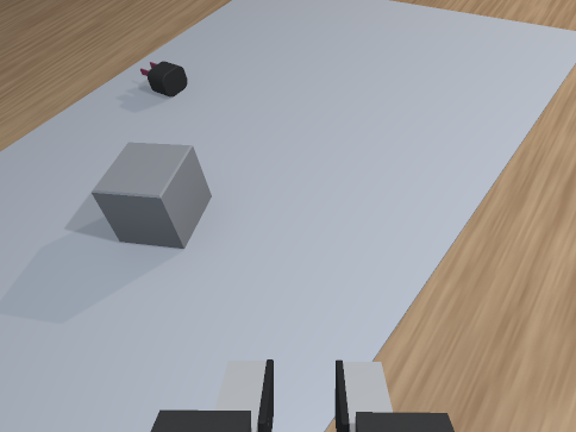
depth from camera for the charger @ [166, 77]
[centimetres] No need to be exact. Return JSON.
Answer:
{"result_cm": 51}
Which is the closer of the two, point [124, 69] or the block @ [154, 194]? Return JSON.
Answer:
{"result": "block @ [154, 194]"}
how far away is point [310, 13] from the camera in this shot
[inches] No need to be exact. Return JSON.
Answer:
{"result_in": 24}
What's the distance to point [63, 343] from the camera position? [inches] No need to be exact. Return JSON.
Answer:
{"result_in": 14}
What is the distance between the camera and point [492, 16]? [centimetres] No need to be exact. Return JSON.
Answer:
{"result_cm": 54}
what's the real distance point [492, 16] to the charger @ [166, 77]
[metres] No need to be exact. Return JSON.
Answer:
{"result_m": 0.33}
